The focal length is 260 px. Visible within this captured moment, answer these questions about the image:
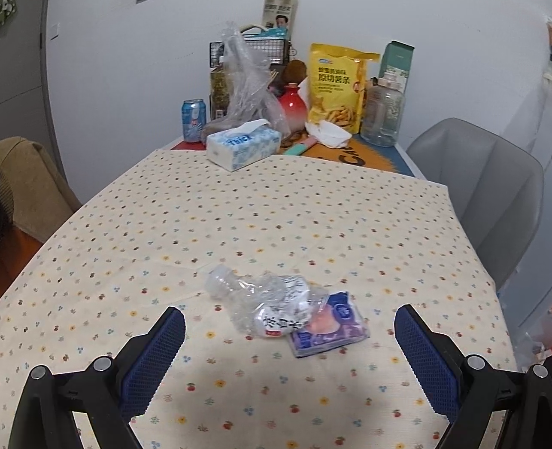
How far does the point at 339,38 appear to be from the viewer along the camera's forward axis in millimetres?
764

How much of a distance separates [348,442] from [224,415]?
101mm

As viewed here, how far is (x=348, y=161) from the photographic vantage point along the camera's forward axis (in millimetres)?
610

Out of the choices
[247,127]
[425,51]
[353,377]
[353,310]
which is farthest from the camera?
[425,51]

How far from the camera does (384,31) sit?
708 millimetres

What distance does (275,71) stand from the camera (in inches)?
30.31

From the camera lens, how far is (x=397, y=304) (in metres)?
0.266

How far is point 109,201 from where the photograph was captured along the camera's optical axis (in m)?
0.413

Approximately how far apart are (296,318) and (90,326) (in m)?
0.219

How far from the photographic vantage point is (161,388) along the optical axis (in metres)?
0.180

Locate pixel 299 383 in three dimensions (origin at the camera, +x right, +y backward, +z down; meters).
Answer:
(0.019, -0.195, 0.134)

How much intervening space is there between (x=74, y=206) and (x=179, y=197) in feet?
1.104

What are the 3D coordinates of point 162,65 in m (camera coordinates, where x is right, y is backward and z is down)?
(-0.496, -0.914, -0.684)

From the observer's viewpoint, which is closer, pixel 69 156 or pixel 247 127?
pixel 247 127

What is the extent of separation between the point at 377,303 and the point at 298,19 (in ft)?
3.160

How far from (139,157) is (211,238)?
43.34 inches

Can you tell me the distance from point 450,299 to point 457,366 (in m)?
0.266

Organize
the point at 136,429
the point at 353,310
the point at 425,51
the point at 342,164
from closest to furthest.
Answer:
1. the point at 136,429
2. the point at 353,310
3. the point at 342,164
4. the point at 425,51

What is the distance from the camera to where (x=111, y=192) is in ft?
1.439

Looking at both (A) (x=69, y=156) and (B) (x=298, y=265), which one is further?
(A) (x=69, y=156)

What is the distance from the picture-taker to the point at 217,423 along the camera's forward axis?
0.526ft

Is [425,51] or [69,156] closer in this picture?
[425,51]

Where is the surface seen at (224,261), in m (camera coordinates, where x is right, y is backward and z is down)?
(-0.062, -0.311, 0.044)
